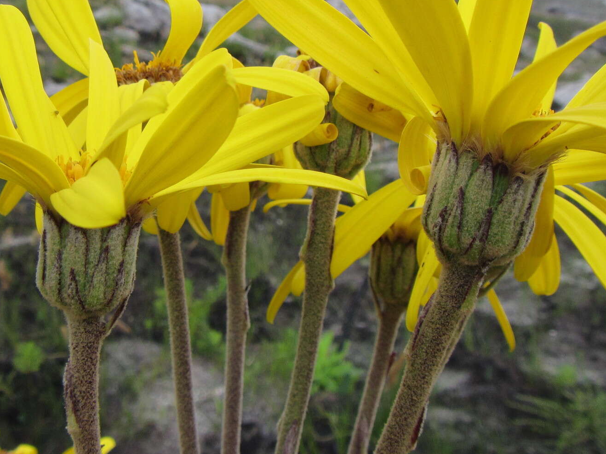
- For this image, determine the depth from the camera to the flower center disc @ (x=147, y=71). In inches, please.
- Approximately 5.1 inches.
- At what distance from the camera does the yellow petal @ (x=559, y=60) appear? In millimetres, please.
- Approximately 72 millimetres.
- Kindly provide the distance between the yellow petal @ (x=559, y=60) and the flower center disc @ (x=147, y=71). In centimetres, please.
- Approximately 8.1 centimetres.
